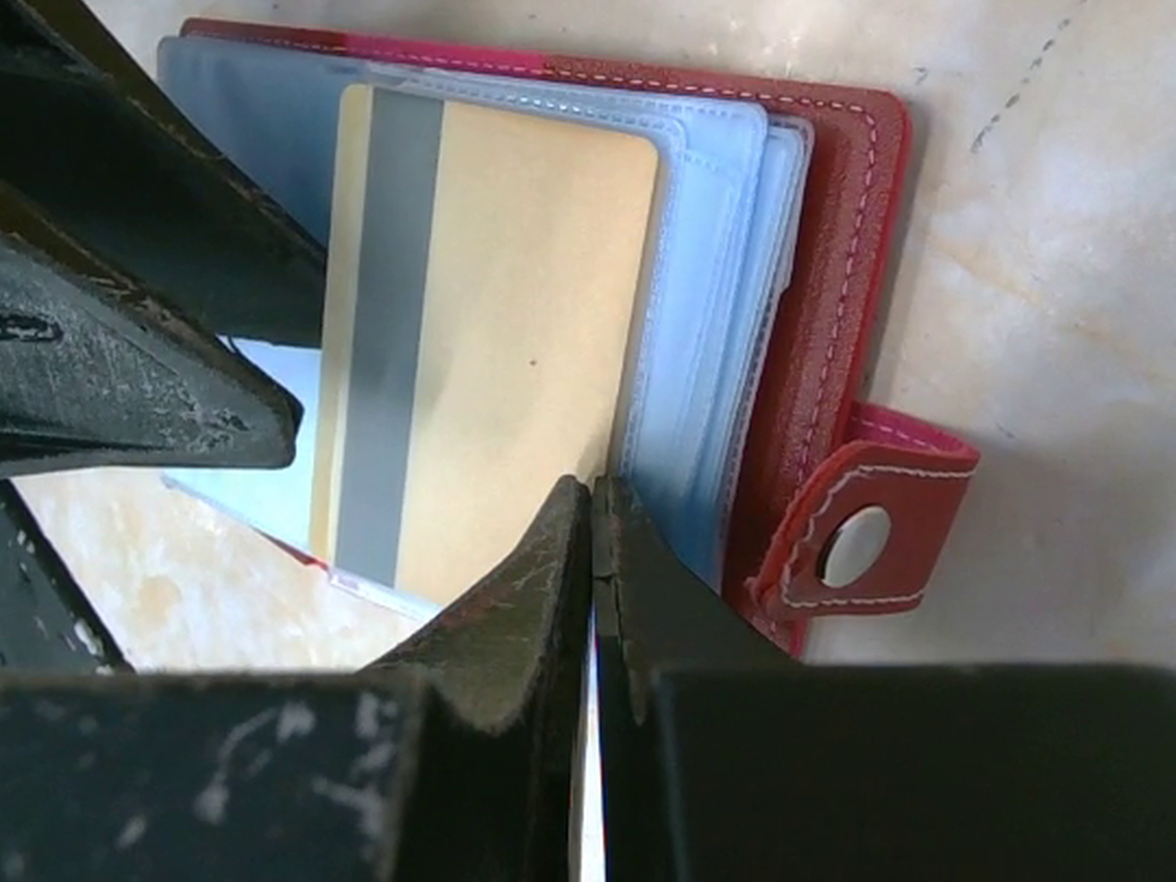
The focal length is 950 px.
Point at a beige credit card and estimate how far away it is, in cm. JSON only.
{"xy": [493, 205], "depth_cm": 14.7}
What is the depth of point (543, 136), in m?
0.141
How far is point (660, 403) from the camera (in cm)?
14.0
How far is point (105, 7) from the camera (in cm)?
24.7
